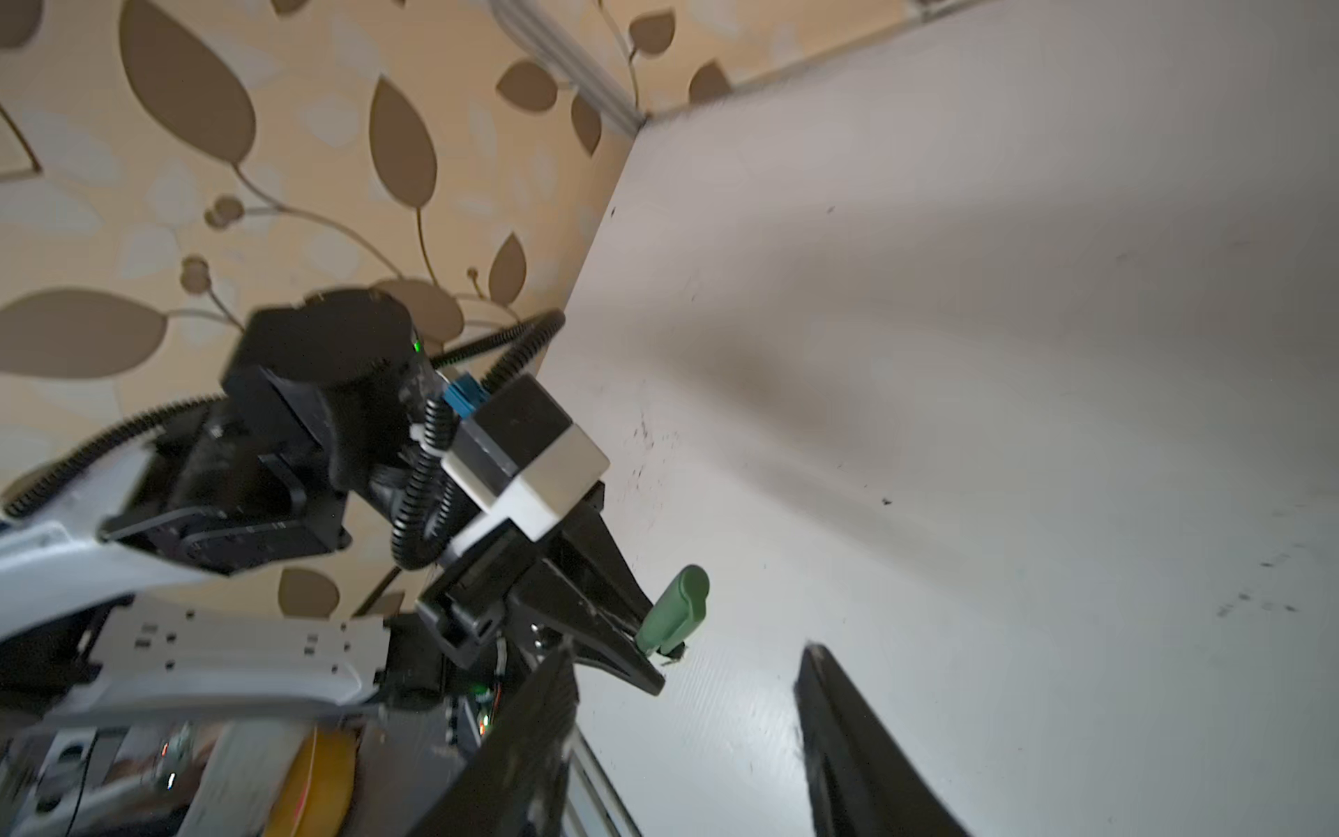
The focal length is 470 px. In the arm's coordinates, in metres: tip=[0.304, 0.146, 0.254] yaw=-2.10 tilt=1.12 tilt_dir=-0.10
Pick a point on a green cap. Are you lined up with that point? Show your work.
Green cap: pixel (676, 614)
Going straight down, the gripper lands at: (974, 673)
Offset right in the picture ≈ -0.049 m
Offset up in the picture ≈ 0.018 m
Picture right, in the arm's axes = (cos(yaw), sin(yaw)) = (cos(-2.10), sin(-2.10)) = (-0.505, -0.863)
Picture up, in the arm's axes = (-sin(yaw), cos(yaw)) = (0.863, -0.505)
Move = offset right × picture right + offset up × picture up = -0.049 × (-0.505, -0.863) + 0.018 × (0.863, -0.505) = (0.040, 0.033) m
Goal = tip + move = (0.304, 0.146) + (0.040, 0.033) = (0.344, 0.179) m
Length of the move = √(0.040² + 0.033²) = 0.052 m
Lined up (within 0.02 m)? 0.052 ≥ 0.02, so no
